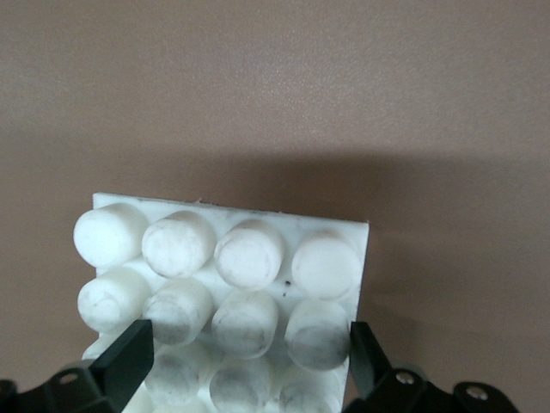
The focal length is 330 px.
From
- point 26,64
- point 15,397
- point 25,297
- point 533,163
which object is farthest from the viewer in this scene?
point 25,297

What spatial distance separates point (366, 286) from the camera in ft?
0.491

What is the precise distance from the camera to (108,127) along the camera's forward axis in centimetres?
15.3

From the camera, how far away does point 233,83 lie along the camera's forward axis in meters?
0.141

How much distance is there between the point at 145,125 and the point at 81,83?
3.6cm

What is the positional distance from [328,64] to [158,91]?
0.075 m

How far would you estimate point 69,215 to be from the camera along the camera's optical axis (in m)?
0.166

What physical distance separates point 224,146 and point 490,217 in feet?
0.378

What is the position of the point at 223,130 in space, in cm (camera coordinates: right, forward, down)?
(-2.3, 14.5, -3.4)

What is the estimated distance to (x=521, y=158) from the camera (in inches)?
5.08

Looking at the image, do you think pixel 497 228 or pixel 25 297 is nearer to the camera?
pixel 497 228

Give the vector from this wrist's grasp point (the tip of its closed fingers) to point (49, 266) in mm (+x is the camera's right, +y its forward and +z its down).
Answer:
(-110, 11, -29)

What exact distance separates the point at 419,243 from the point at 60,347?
0.197 metres

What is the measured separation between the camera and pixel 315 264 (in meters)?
0.128

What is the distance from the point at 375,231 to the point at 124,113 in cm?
12.5

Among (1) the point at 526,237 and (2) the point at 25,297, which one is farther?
(2) the point at 25,297

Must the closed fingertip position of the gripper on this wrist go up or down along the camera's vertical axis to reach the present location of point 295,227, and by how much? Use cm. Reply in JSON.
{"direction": "up", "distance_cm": 5.1}

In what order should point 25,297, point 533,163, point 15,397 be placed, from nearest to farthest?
1. point 15,397
2. point 533,163
3. point 25,297

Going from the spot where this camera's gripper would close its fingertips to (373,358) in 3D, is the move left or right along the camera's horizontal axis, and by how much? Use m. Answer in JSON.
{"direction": "right", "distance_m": 0.045}

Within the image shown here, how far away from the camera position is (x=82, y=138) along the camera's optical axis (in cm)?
15.7

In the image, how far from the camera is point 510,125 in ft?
0.418

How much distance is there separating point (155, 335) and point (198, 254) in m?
0.043

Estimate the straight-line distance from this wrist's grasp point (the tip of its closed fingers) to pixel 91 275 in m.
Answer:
0.090

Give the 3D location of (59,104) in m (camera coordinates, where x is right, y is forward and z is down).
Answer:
(-0.102, 0.155, -0.049)

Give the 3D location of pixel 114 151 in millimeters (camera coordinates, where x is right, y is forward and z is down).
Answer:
(-76, 155, -27)

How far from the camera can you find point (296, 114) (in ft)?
0.456
